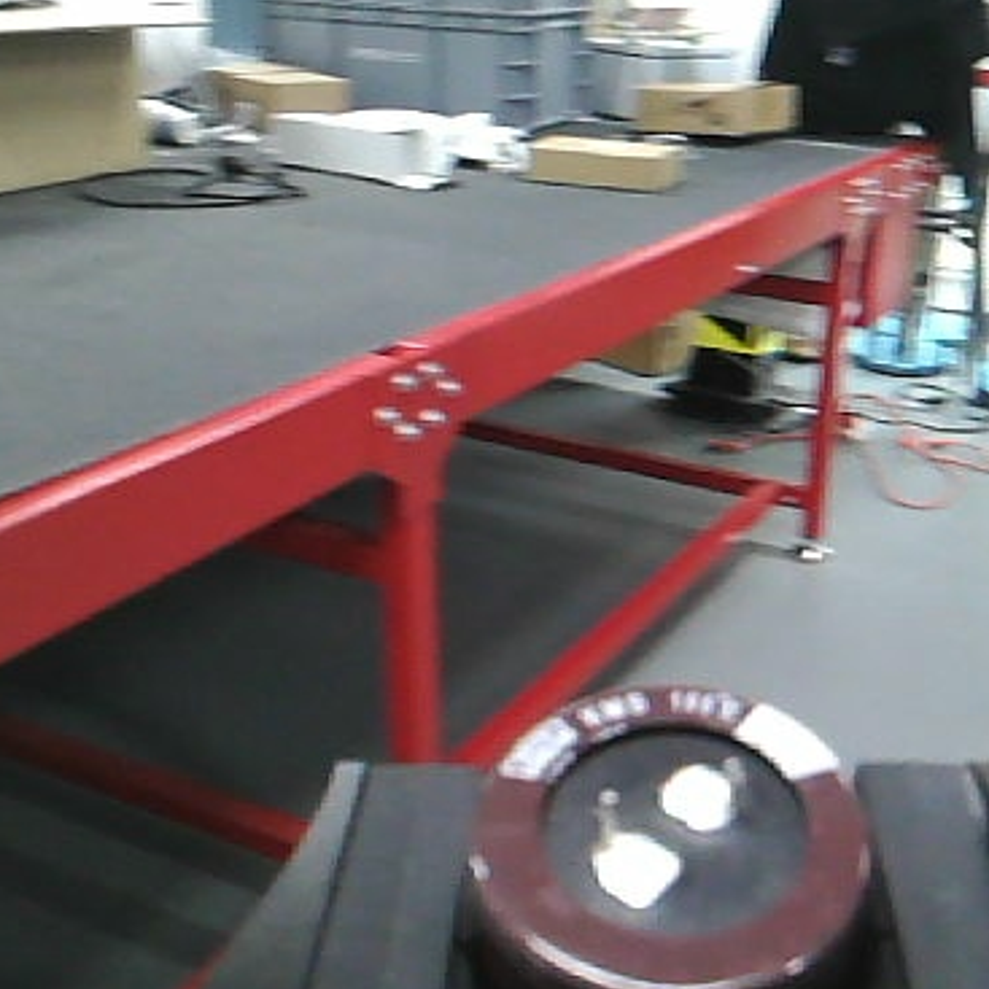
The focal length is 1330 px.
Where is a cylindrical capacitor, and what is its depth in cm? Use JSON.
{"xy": [669, 863], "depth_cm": 9.9}
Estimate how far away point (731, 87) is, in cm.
261.0
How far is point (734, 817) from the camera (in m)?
0.103
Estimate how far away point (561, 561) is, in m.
2.542
